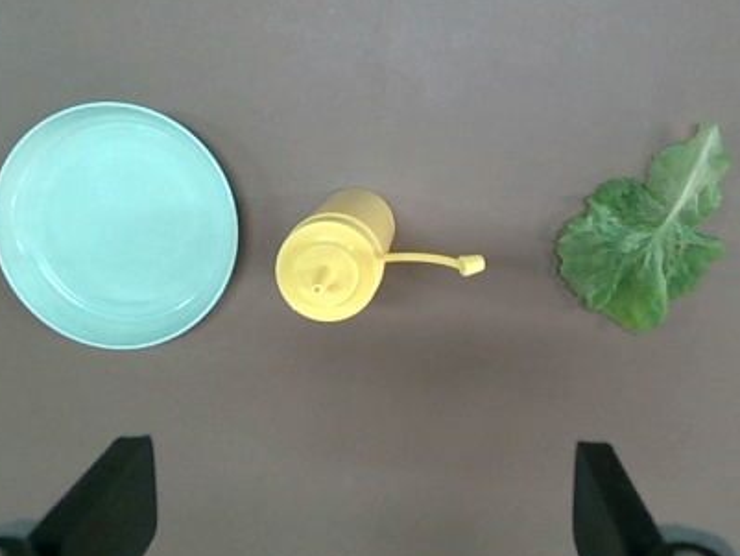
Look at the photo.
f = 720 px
If the lettuce leaf were stacked directly on top of the yellow squeeze bottle at (331, 259), which way would the lettuce leaf have to shift sideways in the image: right or left?
=> left
Which way should I push the yellow squeeze bottle at (331, 259) to get it farther from the lettuce leaf: left or right, from the camera's view?
=> left
